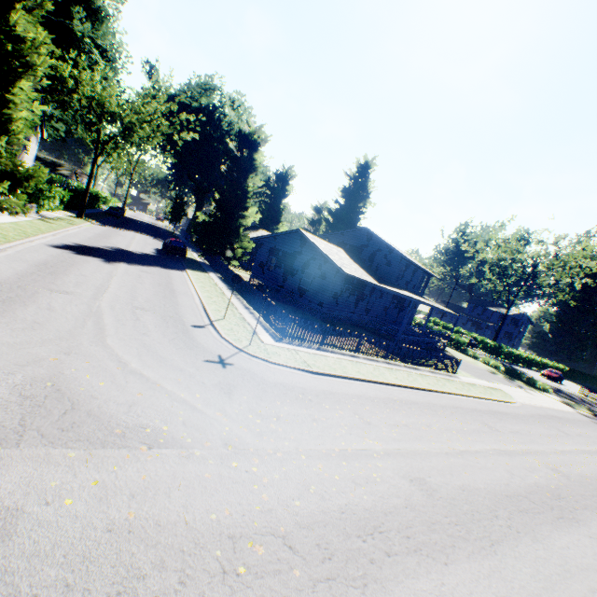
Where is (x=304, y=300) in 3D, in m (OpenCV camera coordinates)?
(0.53, 0.20, 25.88)

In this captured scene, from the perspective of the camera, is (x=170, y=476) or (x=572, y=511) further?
(x=572, y=511)

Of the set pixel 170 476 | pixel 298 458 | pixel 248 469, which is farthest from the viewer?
pixel 298 458

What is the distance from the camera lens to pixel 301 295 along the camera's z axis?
86.3 feet

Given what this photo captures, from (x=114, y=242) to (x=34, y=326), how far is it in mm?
20996

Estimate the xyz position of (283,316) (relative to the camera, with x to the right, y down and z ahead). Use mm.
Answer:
(-809, 956, 15688)

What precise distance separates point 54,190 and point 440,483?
38.9 metres

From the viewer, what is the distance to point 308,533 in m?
4.88

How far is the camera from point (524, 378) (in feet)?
107

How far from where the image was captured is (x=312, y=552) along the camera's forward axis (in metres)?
4.57

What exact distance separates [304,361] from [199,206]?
62.8 meters

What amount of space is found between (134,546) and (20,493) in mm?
1675

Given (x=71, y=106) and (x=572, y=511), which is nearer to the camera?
(x=572, y=511)

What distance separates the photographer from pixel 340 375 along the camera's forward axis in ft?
42.1

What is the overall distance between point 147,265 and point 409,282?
89.5ft

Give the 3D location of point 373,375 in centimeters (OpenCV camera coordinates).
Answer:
(365, 374, 1450)

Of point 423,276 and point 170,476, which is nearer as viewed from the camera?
point 170,476

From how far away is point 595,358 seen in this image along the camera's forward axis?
78.2 m

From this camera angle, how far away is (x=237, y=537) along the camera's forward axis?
4379 mm

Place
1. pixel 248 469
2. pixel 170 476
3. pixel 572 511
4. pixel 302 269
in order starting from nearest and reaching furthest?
pixel 170 476 → pixel 248 469 → pixel 572 511 → pixel 302 269

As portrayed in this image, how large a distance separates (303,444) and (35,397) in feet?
18.1

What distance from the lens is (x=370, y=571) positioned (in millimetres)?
4621

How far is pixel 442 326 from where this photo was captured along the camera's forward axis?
60406 millimetres
